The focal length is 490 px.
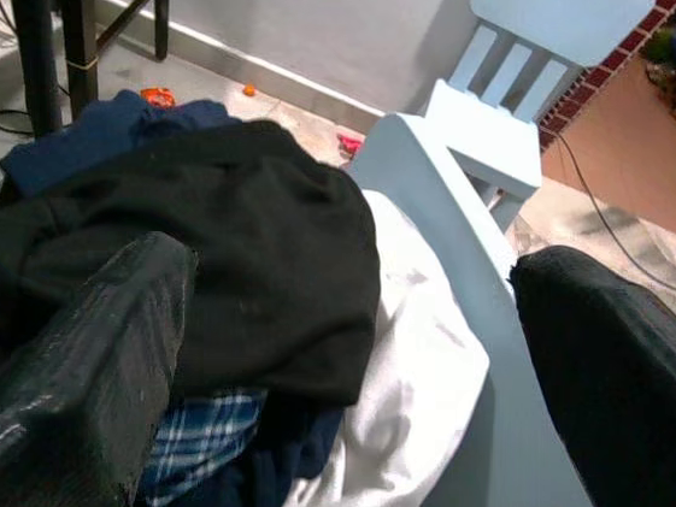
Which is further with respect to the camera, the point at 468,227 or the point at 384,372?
the point at 468,227

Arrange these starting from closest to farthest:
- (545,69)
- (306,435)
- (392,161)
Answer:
(306,435) < (392,161) < (545,69)

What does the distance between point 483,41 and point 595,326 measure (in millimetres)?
1218

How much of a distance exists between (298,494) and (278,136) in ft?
0.739

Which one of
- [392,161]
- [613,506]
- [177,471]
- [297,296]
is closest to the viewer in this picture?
[613,506]

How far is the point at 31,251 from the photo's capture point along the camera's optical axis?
0.181m

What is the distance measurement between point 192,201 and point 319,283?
7.4 cm

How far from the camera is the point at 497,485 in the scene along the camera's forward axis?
0.320m

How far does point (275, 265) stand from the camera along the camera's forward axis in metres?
0.223

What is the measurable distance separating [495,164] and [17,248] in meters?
1.026

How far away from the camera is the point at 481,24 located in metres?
1.133

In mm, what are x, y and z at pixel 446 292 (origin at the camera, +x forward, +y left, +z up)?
(342, -75, -27)

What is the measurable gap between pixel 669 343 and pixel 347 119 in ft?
4.584

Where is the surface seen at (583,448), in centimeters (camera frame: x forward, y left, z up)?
(8.1, -4.0, -3.1)

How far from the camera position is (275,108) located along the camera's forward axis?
1.378m

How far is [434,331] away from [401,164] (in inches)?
6.18

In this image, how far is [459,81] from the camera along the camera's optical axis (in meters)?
1.209

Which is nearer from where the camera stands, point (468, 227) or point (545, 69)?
point (468, 227)

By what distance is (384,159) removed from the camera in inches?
16.82

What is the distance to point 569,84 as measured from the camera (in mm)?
1191

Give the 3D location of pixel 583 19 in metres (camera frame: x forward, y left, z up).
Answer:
(1.061, -0.530, 0.505)

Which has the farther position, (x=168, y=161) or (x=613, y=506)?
(x=168, y=161)

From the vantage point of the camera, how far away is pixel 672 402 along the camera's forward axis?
0.203 ft
